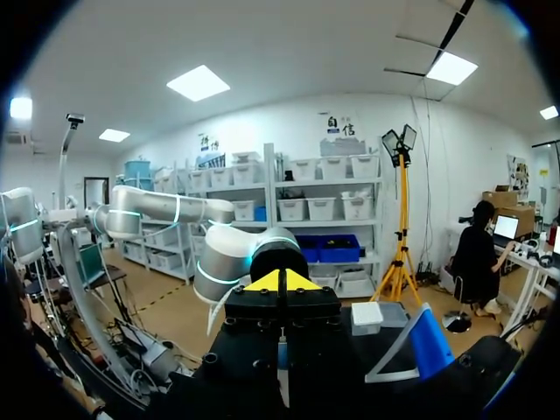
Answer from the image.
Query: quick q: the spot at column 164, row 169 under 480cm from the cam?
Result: Yes.
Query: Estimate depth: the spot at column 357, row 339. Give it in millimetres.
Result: 465mm.
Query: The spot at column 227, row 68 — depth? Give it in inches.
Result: 60.8in.
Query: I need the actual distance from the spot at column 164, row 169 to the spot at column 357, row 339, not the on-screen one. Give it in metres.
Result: 3.096m.
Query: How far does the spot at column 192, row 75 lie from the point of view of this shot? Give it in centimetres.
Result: 148.4cm.
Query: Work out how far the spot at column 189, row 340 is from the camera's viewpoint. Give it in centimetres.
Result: 117.6cm.
